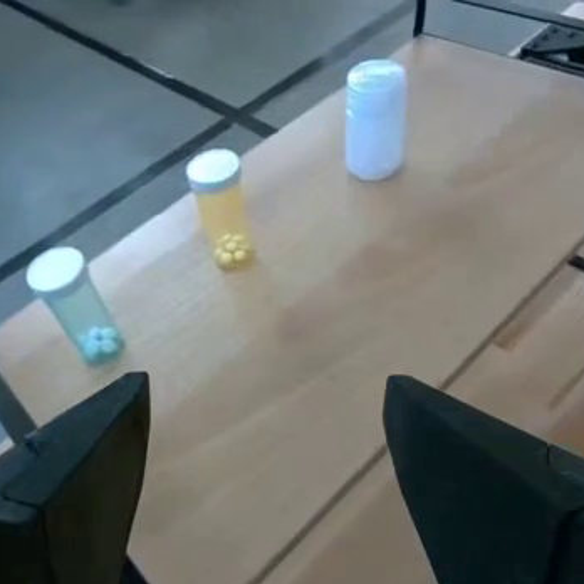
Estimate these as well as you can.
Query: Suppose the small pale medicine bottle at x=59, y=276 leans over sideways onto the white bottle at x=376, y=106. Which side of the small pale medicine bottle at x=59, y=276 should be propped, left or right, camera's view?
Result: Right.
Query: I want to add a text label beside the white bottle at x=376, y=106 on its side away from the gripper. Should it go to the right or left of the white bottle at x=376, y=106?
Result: Right.
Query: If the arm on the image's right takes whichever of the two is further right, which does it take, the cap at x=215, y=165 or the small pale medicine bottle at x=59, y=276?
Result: The cap.
